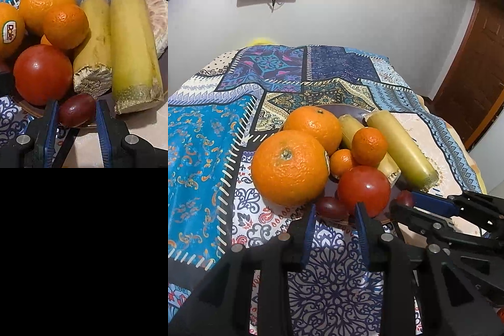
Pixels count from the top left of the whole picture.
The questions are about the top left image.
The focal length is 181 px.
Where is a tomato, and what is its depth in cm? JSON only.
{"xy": [43, 74], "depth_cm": 12.6}
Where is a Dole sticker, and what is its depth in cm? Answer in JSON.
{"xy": [9, 32], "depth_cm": 14.5}
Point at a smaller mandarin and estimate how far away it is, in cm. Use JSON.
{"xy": [66, 25], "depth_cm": 13.0}
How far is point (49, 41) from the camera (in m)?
0.144
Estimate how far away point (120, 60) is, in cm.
12.1
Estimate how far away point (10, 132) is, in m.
0.146
